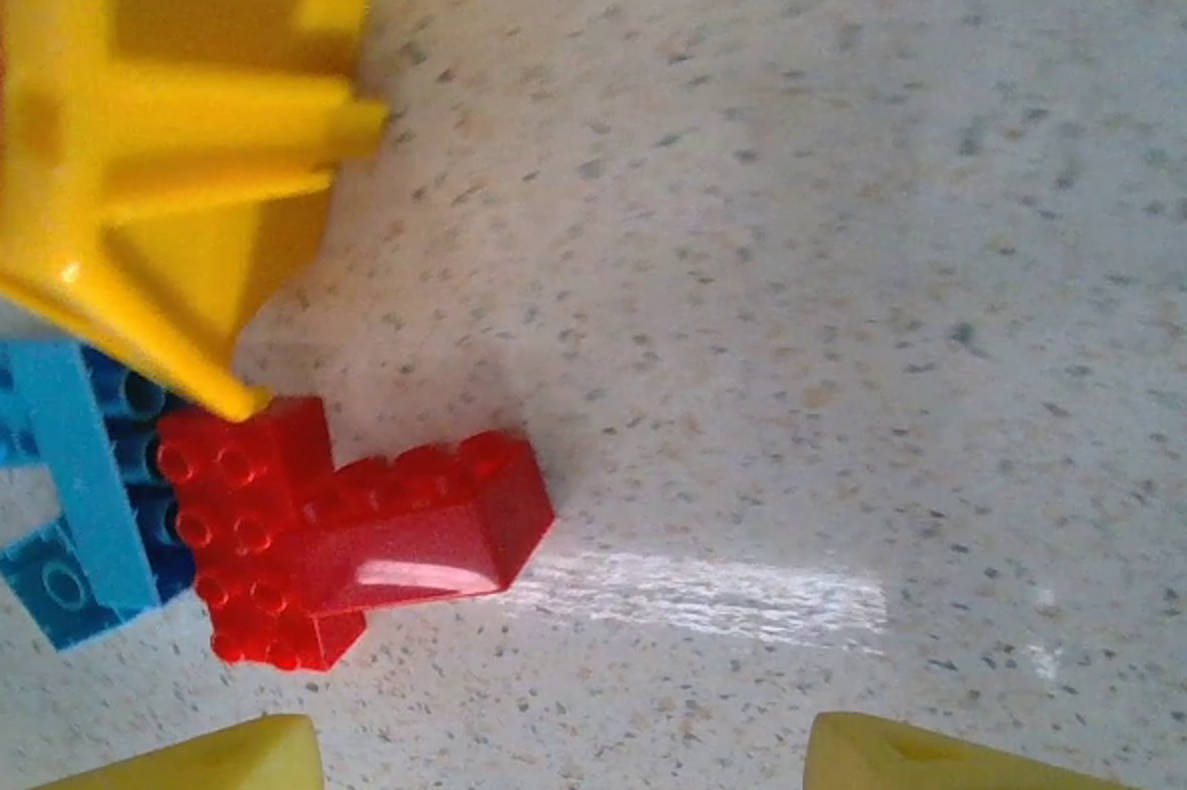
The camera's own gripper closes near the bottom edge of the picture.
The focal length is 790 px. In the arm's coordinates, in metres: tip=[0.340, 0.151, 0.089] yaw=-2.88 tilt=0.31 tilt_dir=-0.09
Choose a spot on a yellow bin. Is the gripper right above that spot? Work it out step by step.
Yellow bin: at (143, 193)
Where the gripper would land: (667, 501)
Error right in the picture ≈ -0.055 m
Error up in the picture ≈ 0.064 m
Picture right, in the arm's axes = (cos(yaw), sin(yaw)) = (cos(-2.88), sin(-2.88)) = (-0.966, -0.259)
Picture up, in the arm's axes = (-sin(yaw), cos(yaw)) = (0.259, -0.966)
Move = error right × picture right + error up × picture up = -0.055 × (-0.966, -0.259) + 0.064 × (0.259, -0.966) = (0.070, -0.048) m
New position = tip + move = (0.340, 0.151) + (0.070, -0.048) = (0.410, 0.103) m
Length of the move = √(0.070² + (-0.048)²) = 0.085 m
Lined up (within 0.02 m)? 0.085 ≥ 0.02, so no
